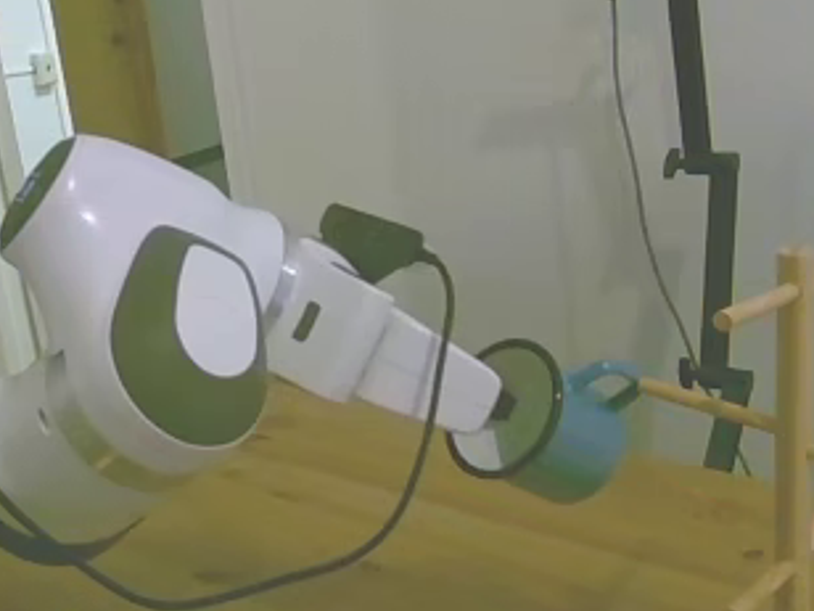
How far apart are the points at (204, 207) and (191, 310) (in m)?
0.082
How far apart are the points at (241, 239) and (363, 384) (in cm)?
9.9
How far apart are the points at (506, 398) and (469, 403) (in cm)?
14.1
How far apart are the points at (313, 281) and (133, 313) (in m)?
0.124
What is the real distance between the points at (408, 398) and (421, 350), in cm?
2.5
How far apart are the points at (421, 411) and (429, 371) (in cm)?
2.1
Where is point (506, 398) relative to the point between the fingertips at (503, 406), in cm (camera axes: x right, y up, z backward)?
0.0, 0.7, 1.1
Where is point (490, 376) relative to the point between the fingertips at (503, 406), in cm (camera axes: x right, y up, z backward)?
-3.5, 3.9, 14.0
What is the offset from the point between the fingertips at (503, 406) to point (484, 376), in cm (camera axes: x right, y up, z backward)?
-3.8, 3.9, 14.2
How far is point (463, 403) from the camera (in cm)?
54.8
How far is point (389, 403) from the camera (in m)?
0.534
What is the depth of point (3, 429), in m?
0.507
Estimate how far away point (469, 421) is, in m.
0.551
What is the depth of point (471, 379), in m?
0.548
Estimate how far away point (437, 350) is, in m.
0.538
